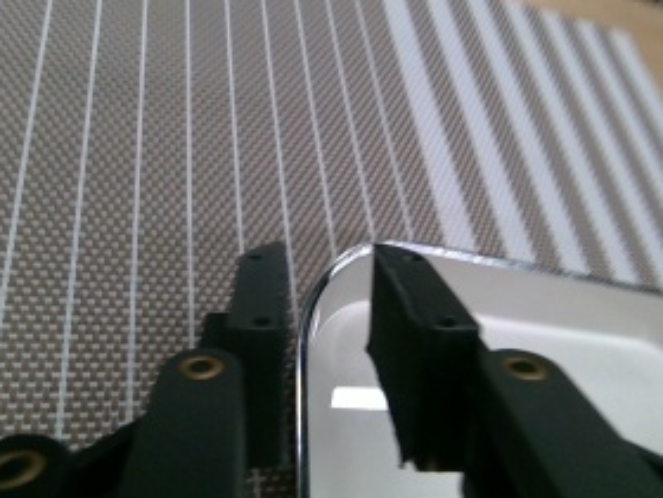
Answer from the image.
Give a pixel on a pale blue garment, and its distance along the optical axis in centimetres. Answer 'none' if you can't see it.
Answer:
none
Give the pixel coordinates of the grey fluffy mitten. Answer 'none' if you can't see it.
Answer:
none
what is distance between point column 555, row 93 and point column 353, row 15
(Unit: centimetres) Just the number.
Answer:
9.2
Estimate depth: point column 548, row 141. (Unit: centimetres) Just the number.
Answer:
20.1
